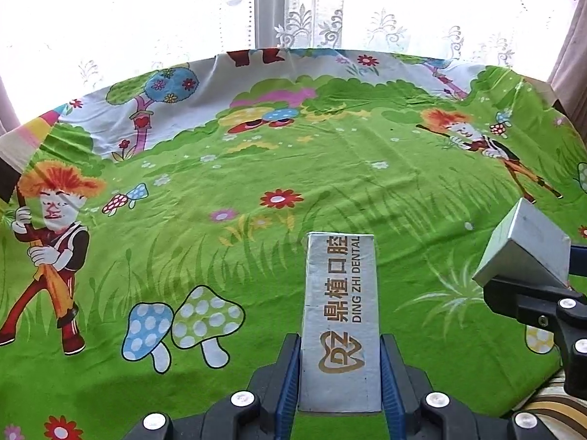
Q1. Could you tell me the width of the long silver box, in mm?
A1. 30 mm

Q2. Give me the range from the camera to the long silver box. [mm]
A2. 117 mm

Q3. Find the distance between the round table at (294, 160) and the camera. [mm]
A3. 334 mm

